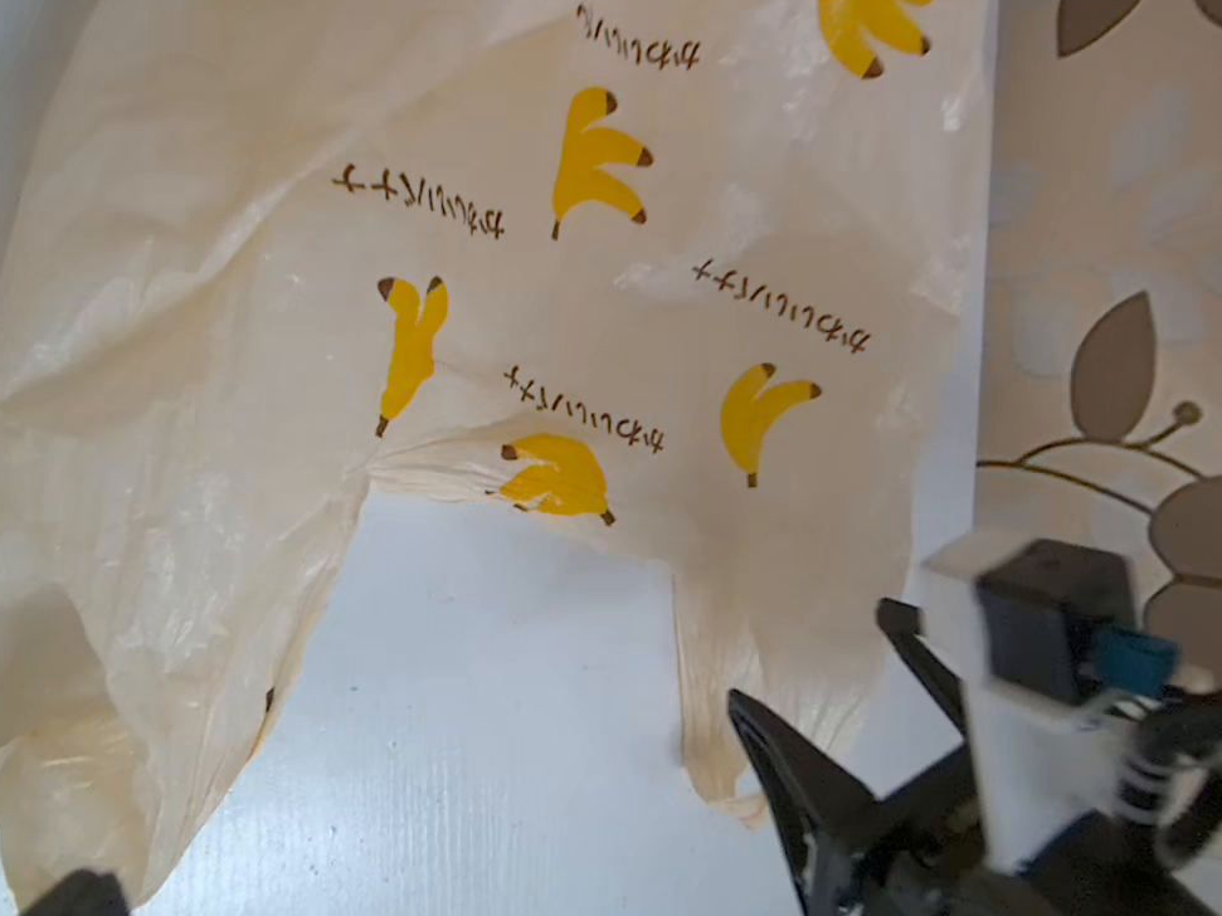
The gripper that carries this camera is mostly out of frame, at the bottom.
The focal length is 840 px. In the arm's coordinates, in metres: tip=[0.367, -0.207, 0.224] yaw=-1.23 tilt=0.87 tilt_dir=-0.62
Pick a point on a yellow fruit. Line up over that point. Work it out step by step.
Yellow fruit: pixel (417, 308)
Where the gripper would land: (108, 657)
Error right in the picture ≈ 0.098 m
Error up in the picture ≈ 0.088 m
Picture right, in the arm's axes = (cos(yaw), sin(yaw)) = (cos(-1.23), sin(-1.23)) = (0.334, -0.942)
Picture up, in the arm's axes = (-sin(yaw), cos(yaw)) = (0.942, 0.334)
Move = error right · picture right + error up · picture up = 0.098 · (0.334, -0.942) + 0.088 · (0.942, 0.334) = (0.116, -0.063) m
New position = tip + move = (0.367, -0.207) + (0.116, -0.063) = (0.483, -0.270) m
Length of the move = √(0.116² + (-0.063)²) = 0.132 m
Lined up already (within 0.02 m)? 0.132 ≥ 0.02, so no
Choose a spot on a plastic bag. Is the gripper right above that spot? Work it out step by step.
Plastic bag: pixel (501, 204)
Where the gripper would land: (108, 657)
Error right in the picture ≈ 0.136 m
Error up in the picture ≈ 0.126 m
Picture right, in the arm's axes = (cos(yaw), sin(yaw)) = (cos(-1.23), sin(-1.23)) = (0.334, -0.942)
Picture up, in the arm's axes = (-sin(yaw), cos(yaw)) = (0.942, 0.334)
Move = error right · picture right + error up · picture up = 0.136 · (0.334, -0.942) + 0.126 · (0.942, 0.334) = (0.164, -0.086) m
New position = tip + move = (0.367, -0.207) + (0.164, -0.086) = (0.531, -0.293) m
Length of the move = √(0.164² + (-0.086)²) = 0.185 m
Lined up (within 0.02 m)? 0.185 ≥ 0.02, so no
